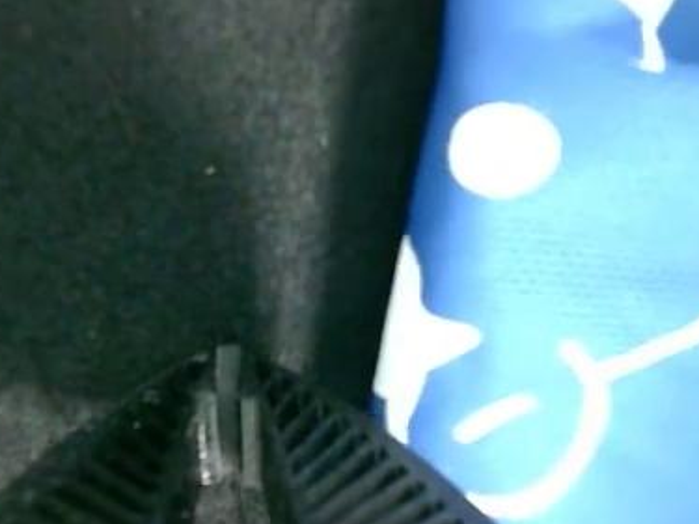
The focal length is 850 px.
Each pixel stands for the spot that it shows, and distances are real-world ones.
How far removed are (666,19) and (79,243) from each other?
101 millimetres

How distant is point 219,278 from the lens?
149mm

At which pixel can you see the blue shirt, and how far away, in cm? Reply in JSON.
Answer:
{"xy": [666, 284], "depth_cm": 13.8}

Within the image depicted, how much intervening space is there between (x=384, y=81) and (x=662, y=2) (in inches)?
1.72

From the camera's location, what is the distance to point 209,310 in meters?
0.151

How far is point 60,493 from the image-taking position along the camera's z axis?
90 millimetres

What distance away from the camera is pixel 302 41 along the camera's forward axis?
0.140 m

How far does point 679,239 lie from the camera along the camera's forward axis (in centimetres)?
13.6

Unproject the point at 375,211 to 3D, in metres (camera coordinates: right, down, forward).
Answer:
(0.005, -0.009, 0.148)

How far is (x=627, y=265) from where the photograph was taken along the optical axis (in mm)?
136

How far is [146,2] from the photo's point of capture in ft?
0.447

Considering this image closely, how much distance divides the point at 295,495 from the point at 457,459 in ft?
0.168

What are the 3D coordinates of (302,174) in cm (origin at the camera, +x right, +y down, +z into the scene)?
(-0.8, -1.5, 14.6)

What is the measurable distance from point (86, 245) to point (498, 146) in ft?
0.236

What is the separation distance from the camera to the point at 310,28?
0.458 ft
